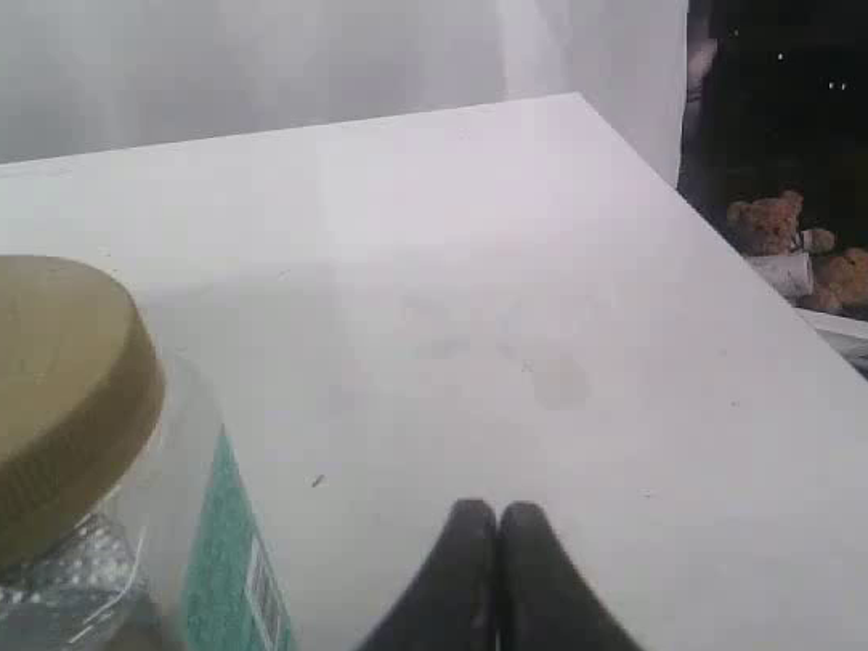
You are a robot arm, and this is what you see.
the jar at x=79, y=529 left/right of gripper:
left
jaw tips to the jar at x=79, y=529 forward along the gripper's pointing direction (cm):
3
